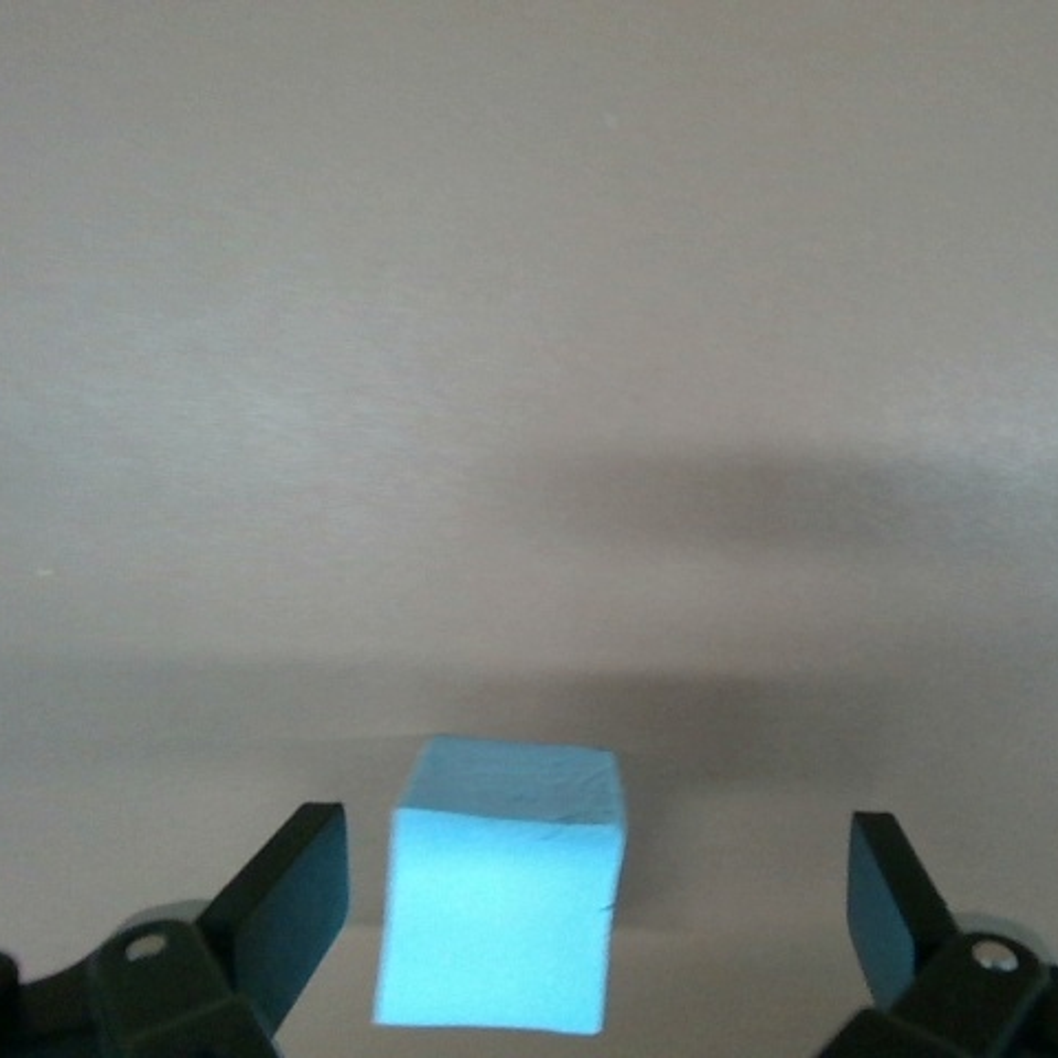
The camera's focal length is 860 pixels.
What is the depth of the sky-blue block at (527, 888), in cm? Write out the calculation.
Real span ≈ 5.7 cm
Edge pixels: (388, 877), (613, 896)
Apparent span = √((613 − 388)² + (896 − 877)²) = 226 px
Depth = focal length × real span ÷ apparent span = 860 × 5.7 ÷ 226 = 21.7 cm
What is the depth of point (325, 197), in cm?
25.5
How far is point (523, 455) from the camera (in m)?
0.266
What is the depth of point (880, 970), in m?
0.130
